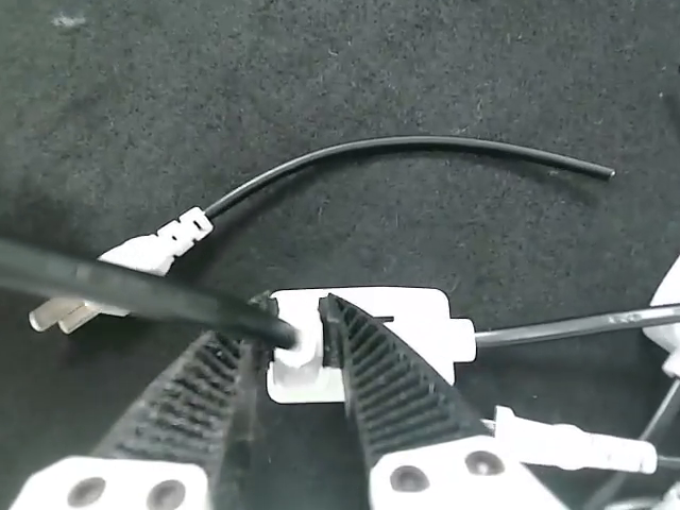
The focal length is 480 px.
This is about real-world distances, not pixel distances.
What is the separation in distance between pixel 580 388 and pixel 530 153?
0.073m

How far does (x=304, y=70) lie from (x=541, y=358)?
0.390ft

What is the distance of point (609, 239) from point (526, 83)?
0.188 ft

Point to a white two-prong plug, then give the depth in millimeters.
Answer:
(300, 354), 116 millimeters

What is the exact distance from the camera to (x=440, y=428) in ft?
0.275

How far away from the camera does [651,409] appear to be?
145 mm

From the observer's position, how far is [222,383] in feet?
0.316

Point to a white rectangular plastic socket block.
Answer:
(409, 320)

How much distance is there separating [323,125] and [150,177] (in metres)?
0.058

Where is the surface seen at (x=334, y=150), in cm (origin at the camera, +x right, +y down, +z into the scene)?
(0.0, -3.1, 15.2)

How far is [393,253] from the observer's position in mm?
152

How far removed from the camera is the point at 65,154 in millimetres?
157

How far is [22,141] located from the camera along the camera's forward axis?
0.158m

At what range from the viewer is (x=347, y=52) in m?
0.162

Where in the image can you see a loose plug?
[133, 258]

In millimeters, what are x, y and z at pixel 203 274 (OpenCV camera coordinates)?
(-41, 8, 151)

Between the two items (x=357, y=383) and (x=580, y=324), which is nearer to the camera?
(x=357, y=383)

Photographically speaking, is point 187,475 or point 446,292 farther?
point 446,292

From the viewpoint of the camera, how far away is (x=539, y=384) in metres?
0.146

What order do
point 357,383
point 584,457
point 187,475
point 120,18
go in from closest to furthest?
point 187,475 < point 357,383 < point 584,457 < point 120,18
